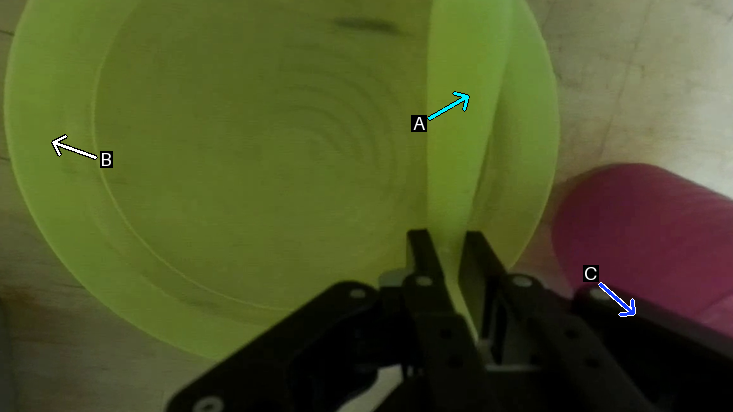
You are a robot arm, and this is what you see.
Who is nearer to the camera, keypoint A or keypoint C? Keypoint C
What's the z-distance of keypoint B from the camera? 16 cm
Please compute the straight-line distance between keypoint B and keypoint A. 14 cm
